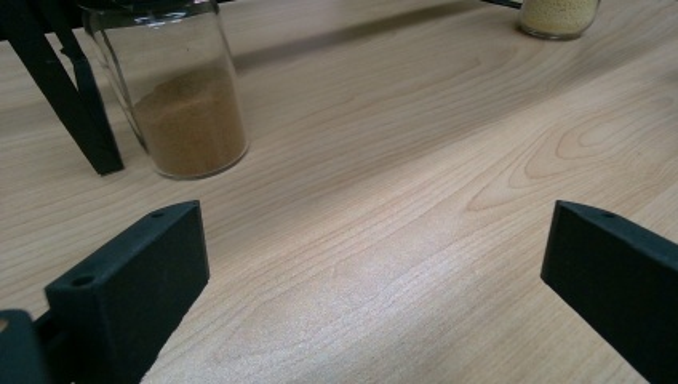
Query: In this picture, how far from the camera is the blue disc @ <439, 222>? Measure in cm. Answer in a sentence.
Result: This photo doesn't show any blue disc.
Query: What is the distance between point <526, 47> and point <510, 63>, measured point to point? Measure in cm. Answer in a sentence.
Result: The segment joining point <526, 47> and point <510, 63> has a length of 3.9 cm.
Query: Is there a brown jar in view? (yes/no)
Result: yes
